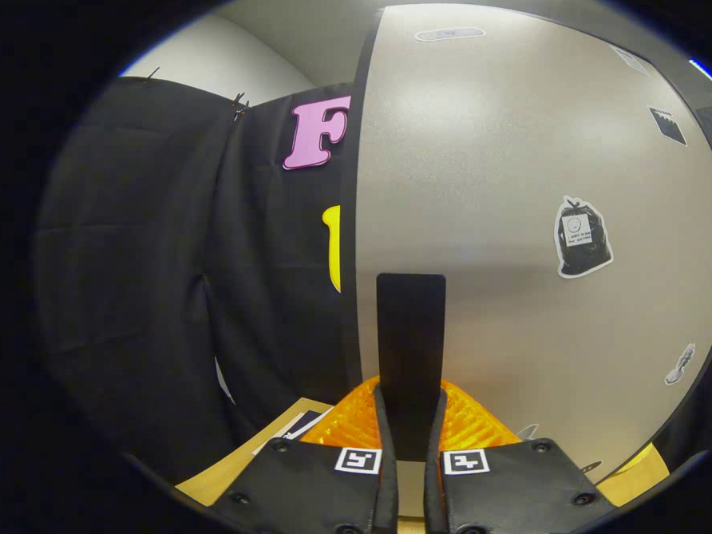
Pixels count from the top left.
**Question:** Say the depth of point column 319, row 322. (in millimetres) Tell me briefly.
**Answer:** The range from the camera to point column 319, row 322 is 844 mm.

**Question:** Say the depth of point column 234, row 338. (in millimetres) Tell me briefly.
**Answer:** The range from the camera to point column 234, row 338 is 900 mm.

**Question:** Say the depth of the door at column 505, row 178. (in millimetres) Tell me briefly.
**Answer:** The range from the camera to the door at column 505, row 178 is 122 mm.

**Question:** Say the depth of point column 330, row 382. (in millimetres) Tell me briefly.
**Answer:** The range from the camera to point column 330, row 382 is 854 mm.

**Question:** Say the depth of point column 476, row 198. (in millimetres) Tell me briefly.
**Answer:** The range from the camera to point column 476, row 198 is 129 mm.

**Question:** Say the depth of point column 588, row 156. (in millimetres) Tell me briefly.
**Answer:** The range from the camera to point column 588, row 156 is 99 mm.

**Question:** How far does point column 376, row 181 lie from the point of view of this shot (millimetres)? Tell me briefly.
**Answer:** Point column 376, row 181 lies at roughly 149 mm from the camera.

